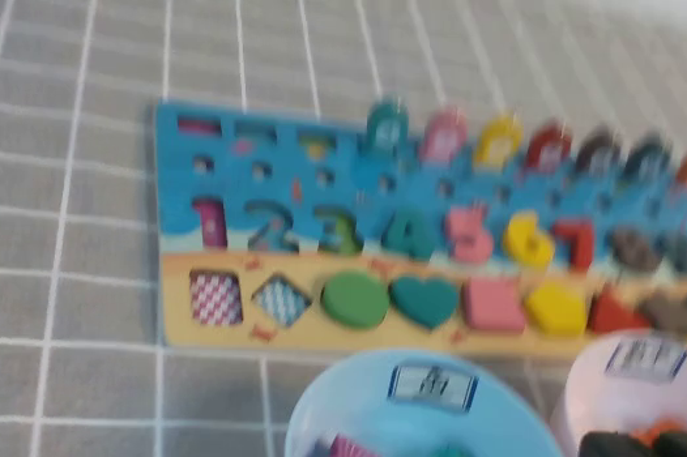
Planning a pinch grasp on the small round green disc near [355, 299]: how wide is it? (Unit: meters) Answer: About 0.033 meters
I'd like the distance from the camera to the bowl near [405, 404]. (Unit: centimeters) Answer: About 35.8 centimeters
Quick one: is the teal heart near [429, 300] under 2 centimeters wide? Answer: Nope
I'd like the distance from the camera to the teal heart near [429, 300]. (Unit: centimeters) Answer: About 41.0 centimeters
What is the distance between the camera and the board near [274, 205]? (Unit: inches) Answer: About 17.1 inches
